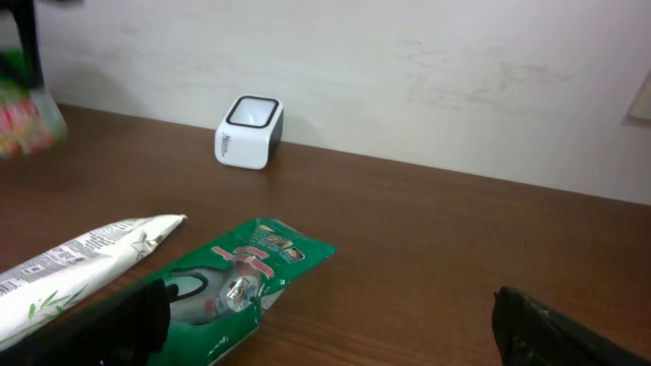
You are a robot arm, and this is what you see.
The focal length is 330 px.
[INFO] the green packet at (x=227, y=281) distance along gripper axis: 6.1 inches.
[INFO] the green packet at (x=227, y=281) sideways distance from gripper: Left by 3.4 inches.
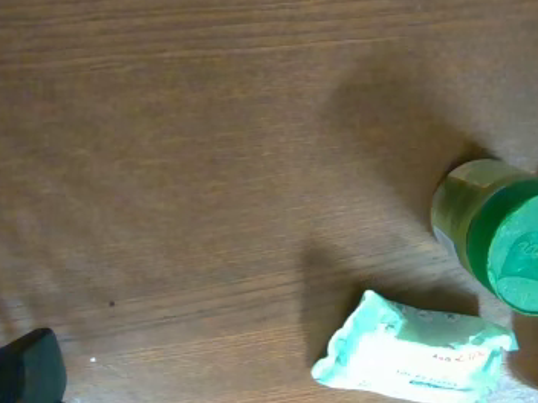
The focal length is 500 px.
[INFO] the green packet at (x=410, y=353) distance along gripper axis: 6.0 inches.
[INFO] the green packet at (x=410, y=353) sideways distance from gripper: Right by 2.4 inches.
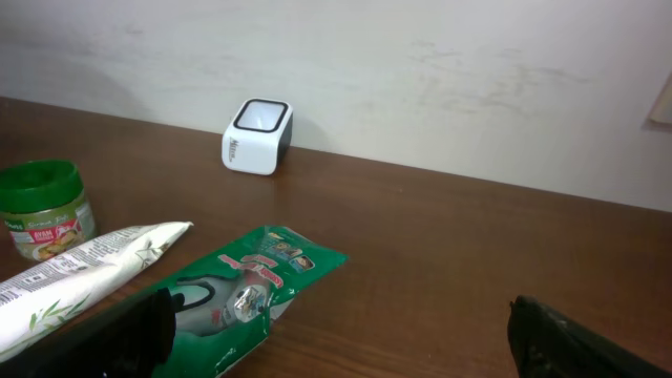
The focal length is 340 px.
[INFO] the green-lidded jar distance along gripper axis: 7.9 inches.
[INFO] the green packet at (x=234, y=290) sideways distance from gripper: Left by 3.3 inches.
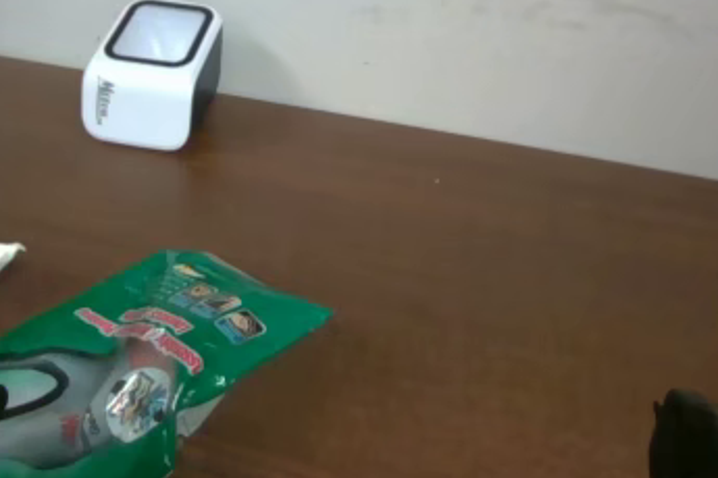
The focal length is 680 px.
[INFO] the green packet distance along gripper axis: 6.2 inches.
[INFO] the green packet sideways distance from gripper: Left by 3.4 inches.
